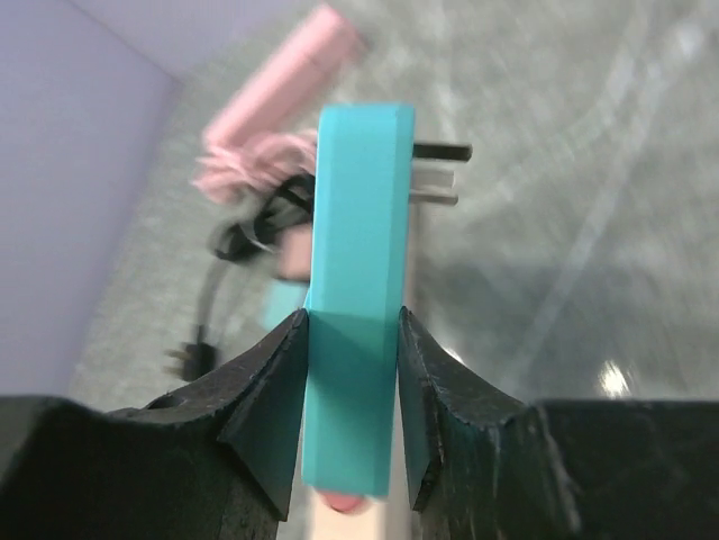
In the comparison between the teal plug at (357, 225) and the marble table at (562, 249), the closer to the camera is the teal plug.
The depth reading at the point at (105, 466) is 43 mm.
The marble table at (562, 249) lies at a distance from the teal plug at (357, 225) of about 147 mm.
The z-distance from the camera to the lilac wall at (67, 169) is 696 mm.
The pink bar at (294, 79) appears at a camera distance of 439 mm.
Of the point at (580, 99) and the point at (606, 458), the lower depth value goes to the point at (606, 458).
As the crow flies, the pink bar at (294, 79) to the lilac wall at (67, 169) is 480 mm.
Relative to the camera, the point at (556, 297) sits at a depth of 230 mm.
